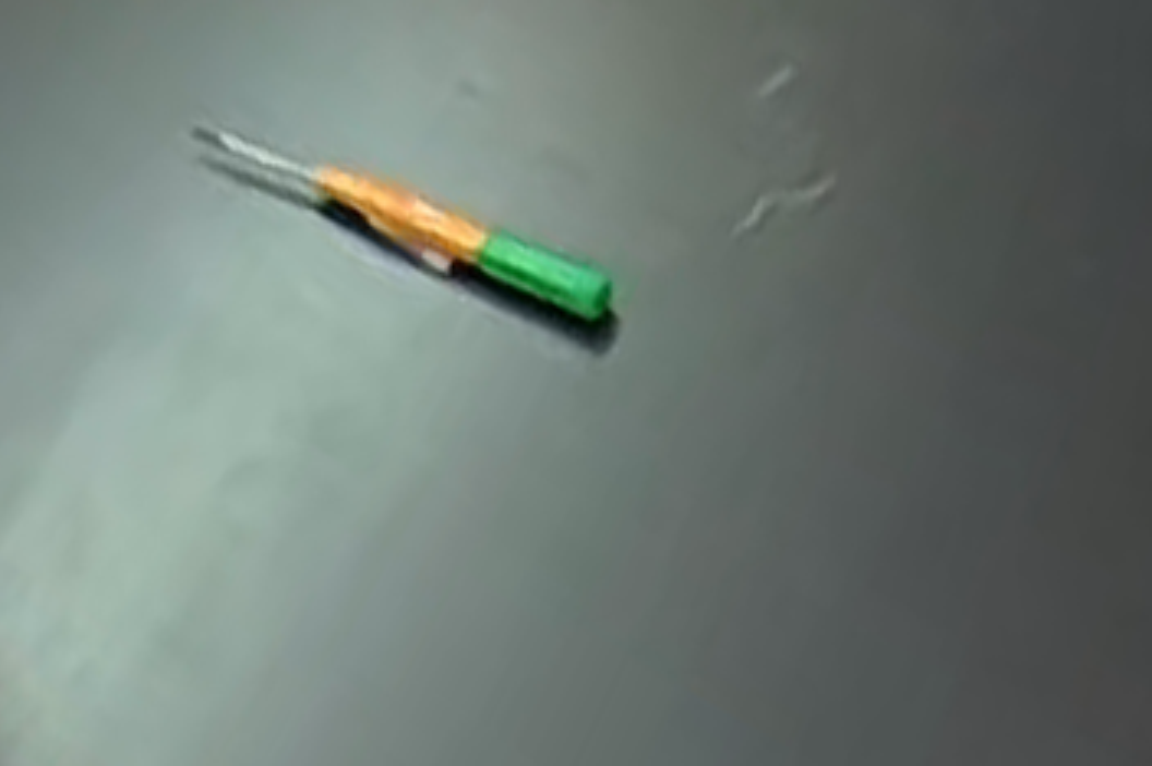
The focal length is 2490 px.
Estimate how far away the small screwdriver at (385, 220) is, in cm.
50.8
